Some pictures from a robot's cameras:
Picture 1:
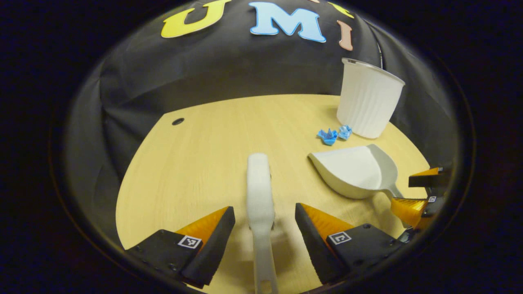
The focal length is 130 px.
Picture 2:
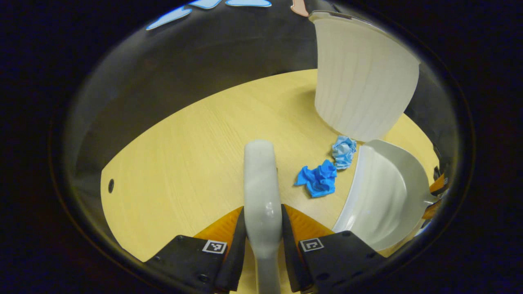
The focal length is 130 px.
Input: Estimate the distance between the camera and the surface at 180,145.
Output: Roughly 21.5 cm from the viewpoint.
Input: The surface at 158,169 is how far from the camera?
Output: That's 18.6 cm.
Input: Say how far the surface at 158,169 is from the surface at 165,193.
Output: Around 6.1 cm, point to point.
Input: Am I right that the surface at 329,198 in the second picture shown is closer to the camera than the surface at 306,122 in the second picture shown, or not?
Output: Yes
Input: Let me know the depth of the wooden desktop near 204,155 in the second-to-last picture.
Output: Its depth is about 28.5 cm.
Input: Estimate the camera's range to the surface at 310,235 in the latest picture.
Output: 7.1 cm.
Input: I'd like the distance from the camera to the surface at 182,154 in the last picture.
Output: Approximately 20.2 cm.
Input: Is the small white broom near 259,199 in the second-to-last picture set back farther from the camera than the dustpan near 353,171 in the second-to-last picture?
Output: No
